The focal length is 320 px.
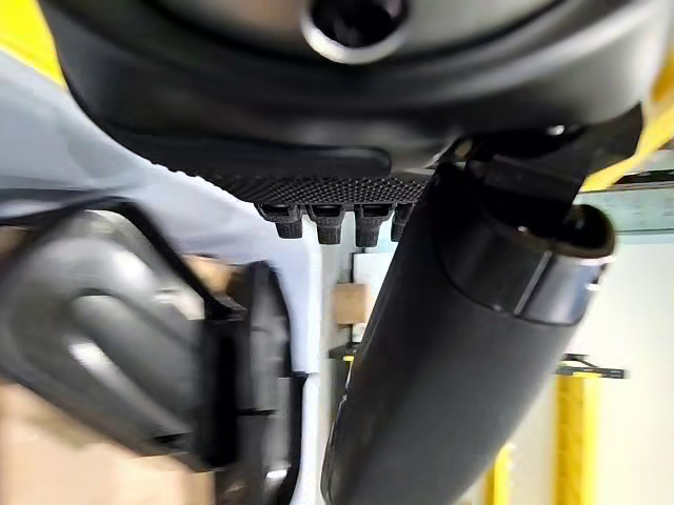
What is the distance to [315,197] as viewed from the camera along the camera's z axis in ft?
0.29

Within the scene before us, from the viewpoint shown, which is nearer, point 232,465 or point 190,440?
point 190,440

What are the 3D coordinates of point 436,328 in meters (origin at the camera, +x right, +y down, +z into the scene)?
(0.017, 0.012, 0.062)

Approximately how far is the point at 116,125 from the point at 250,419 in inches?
12.95

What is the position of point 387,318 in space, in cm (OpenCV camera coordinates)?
(0.8, 1.2, 7.1)

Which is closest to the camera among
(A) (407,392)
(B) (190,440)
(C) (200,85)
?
(C) (200,85)

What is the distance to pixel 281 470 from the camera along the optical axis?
0.35m

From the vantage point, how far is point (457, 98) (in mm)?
46

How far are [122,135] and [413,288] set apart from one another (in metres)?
0.06

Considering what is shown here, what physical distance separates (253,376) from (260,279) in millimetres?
103

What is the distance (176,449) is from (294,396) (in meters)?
0.15

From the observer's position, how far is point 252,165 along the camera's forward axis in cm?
6.2

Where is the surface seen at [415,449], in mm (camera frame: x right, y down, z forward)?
(15, 43, 75)

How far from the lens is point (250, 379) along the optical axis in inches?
12.87

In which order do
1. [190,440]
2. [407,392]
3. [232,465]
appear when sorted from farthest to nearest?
[232,465] > [190,440] > [407,392]

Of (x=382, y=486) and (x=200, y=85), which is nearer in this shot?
(x=200, y=85)

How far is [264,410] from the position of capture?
1.087 feet

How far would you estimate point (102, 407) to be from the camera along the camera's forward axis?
21.4cm

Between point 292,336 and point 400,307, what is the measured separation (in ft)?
1.18

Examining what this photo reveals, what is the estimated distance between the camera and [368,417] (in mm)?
77

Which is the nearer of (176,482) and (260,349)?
(176,482)

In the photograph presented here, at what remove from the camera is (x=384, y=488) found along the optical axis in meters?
0.08

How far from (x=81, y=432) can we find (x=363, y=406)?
23.5cm
